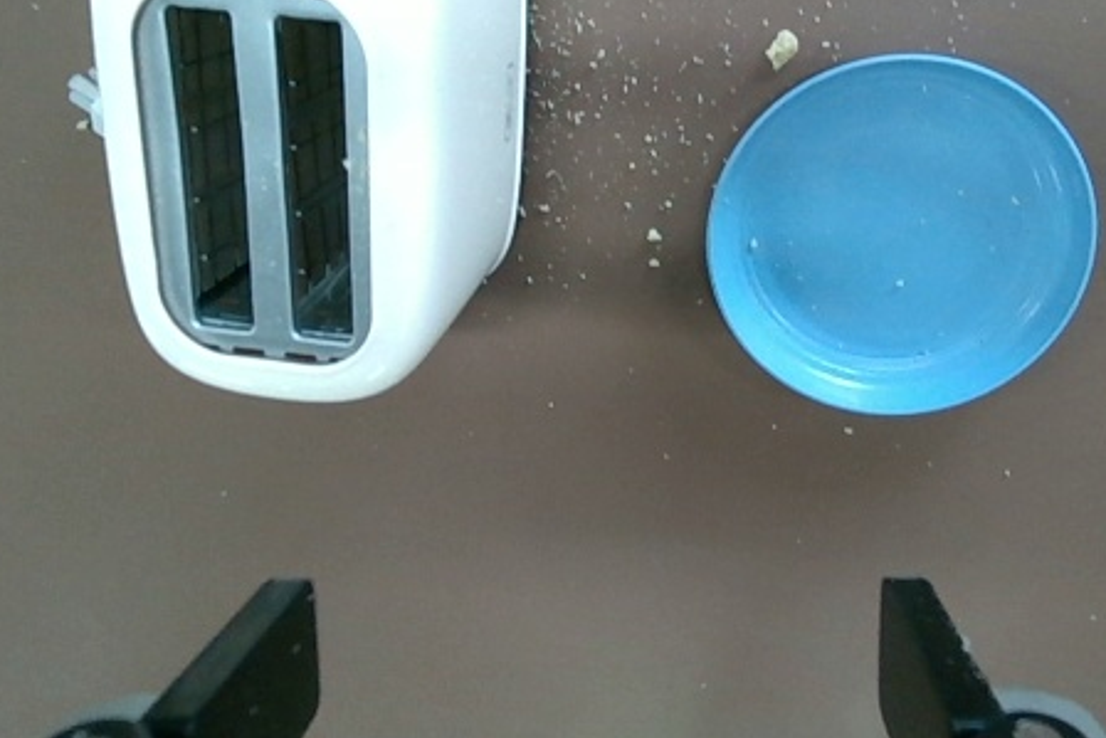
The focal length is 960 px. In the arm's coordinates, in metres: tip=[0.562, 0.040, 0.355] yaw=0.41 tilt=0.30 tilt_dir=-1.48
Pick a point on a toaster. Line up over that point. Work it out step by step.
Toaster: at (309, 144)
Where the gripper would land: (708, 99)
Gap right in the picture ≈ -0.152 m
Gap up in the picture ≈ 0.015 m, ignoring height (the point only appears below the landing spot because of the viewpoint)
Picture right, in the arm's axes = (cos(yaw), sin(yaw)) = (cos(0.41), sin(0.41)) = (0.917, 0.399)
Picture up, in the arm's axes = (-sin(yaw), cos(yaw)) = (-0.399, 0.917)
Move = gap right × picture right + gap up × picture up = -0.152 × (0.917, 0.399) + 0.015 × (-0.399, 0.917) = (-0.145, -0.047) m
New position = tip + move = (0.562, 0.040) + (-0.145, -0.047) = (0.417, -0.007) m
Length of the move = √((-0.145)² + (-0.047)²) = 0.152 m
Already lined up (within 0.02 m)? 0.152 ≥ 0.02, so no
